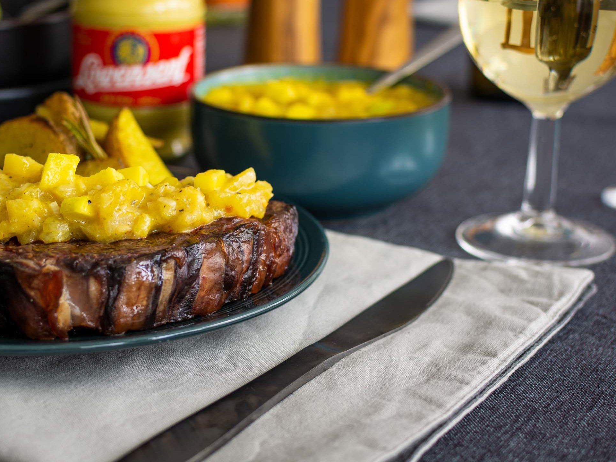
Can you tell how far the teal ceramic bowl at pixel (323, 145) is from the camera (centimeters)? I'd say 62.8 centimeters.
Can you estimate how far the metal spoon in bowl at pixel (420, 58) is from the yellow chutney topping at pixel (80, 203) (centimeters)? Estimated: 28.0 centimeters.
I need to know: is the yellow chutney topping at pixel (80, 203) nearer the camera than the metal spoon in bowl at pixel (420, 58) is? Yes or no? yes
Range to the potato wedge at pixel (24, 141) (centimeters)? It's roughly 56.5 centimeters from the lens.
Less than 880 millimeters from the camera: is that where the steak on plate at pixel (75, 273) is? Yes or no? yes
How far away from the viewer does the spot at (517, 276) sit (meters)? Its depth is about 0.567 meters.
